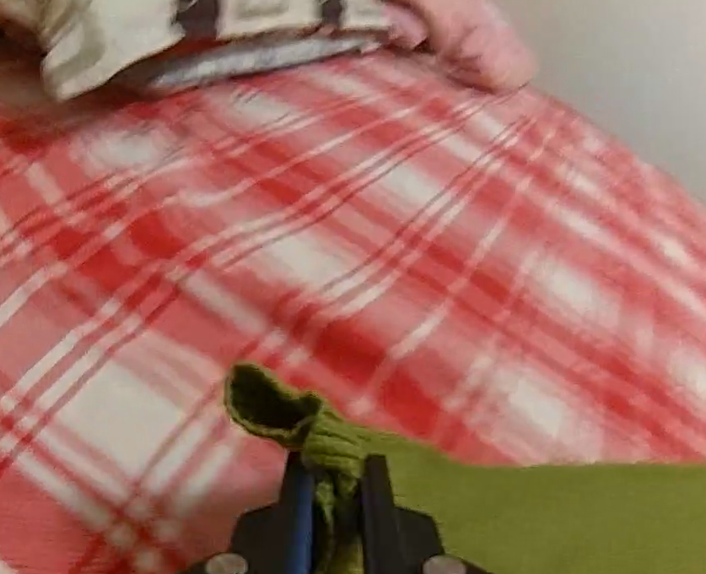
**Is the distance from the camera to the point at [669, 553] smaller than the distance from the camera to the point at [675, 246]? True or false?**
true

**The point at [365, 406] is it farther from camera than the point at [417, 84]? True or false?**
false

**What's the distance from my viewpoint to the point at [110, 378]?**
approximately 19.4 cm

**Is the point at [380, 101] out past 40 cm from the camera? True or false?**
true

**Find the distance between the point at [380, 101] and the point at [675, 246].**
approximately 46.1 cm

